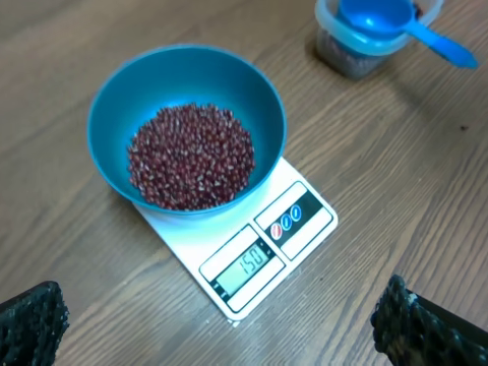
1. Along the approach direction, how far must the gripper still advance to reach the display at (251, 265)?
7.1 in
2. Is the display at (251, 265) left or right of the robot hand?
Right
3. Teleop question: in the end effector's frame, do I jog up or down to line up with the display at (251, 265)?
Down
